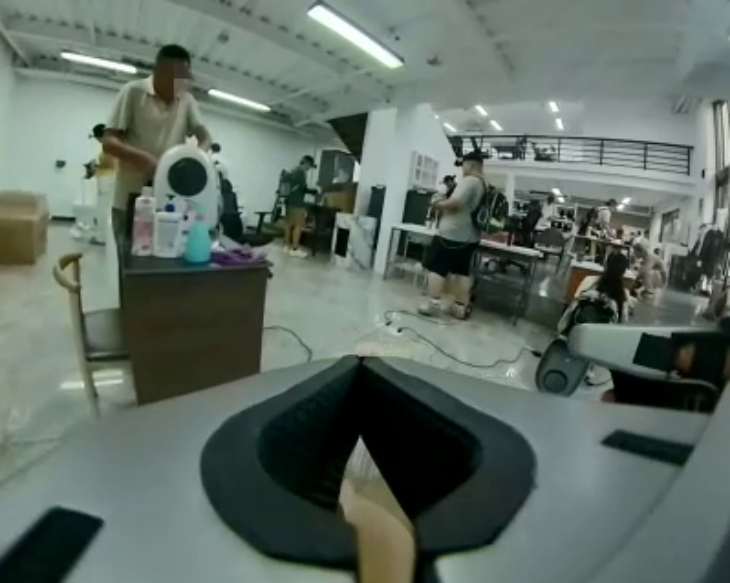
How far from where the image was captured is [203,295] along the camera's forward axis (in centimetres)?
80.3

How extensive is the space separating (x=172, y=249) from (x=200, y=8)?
2.723 meters

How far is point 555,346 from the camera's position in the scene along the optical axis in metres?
1.743

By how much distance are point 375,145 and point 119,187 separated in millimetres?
3802

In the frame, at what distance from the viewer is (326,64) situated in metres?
2.622

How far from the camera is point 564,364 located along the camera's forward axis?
65.72 inches

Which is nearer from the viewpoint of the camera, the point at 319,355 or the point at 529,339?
the point at 319,355

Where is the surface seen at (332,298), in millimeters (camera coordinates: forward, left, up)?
(2761, 324, -77)

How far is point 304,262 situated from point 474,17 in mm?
3491

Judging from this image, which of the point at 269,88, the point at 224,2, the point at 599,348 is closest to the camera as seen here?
the point at 599,348

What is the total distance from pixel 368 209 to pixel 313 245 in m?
1.082

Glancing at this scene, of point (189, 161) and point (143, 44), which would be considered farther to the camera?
point (143, 44)

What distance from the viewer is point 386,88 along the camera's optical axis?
132.79 inches

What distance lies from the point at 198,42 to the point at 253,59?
78.9 cm

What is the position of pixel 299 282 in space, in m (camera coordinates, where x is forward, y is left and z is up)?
(3.029, 0.724, 0.087)

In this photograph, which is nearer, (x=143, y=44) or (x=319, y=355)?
(x=319, y=355)

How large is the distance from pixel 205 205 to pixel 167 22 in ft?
10.033

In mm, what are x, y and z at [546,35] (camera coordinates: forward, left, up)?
(1569, -1733, 2214)

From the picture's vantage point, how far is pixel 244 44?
7.773ft

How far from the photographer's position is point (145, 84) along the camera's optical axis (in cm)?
88.8

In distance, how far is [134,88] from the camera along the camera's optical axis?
0.862 m

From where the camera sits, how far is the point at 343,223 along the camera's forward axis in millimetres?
3824

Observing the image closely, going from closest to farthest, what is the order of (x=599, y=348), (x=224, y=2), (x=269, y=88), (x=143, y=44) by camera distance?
(x=599, y=348), (x=224, y=2), (x=143, y=44), (x=269, y=88)
